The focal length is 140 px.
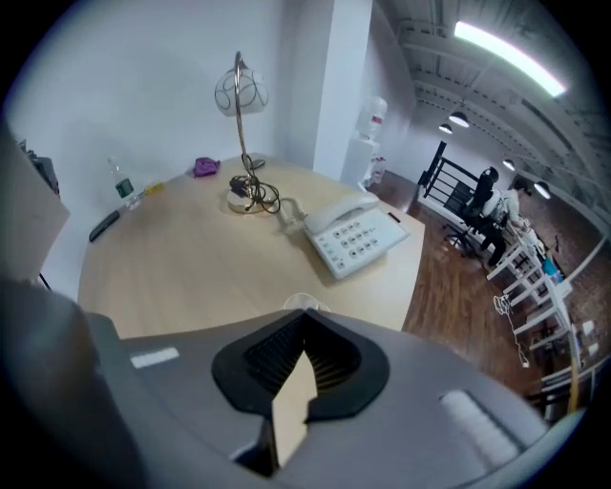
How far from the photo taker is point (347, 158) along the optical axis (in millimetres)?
1402

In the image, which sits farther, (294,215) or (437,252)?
(437,252)

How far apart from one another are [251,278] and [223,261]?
0.076 m

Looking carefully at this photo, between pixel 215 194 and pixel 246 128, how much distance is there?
560 millimetres

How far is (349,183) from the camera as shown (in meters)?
1.571

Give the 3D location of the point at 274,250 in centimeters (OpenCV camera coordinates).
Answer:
(-6.9, 2.1, 30.6)

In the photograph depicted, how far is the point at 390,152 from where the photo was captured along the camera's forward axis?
3.524 metres

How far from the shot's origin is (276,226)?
0.358 metres

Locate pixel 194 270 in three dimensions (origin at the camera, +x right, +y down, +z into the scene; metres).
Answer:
(-0.230, 0.061, 0.248)

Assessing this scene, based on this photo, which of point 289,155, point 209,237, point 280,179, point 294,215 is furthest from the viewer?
point 289,155

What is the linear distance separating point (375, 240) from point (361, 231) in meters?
0.036

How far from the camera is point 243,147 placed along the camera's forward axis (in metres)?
0.286

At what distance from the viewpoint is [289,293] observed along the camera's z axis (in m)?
0.244

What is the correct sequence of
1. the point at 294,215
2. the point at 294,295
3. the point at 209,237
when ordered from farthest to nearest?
the point at 294,215 → the point at 209,237 → the point at 294,295

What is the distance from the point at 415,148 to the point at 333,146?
13.421 feet

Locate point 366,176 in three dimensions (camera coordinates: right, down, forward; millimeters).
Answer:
(680, -741, 1497)

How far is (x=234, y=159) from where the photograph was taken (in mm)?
713

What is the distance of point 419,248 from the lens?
352 mm

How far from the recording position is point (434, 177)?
6.630 feet

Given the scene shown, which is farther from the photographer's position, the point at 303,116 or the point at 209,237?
the point at 303,116

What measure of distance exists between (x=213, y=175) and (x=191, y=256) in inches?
18.42

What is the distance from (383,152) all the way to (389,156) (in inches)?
9.93

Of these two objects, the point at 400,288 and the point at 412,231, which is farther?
the point at 412,231
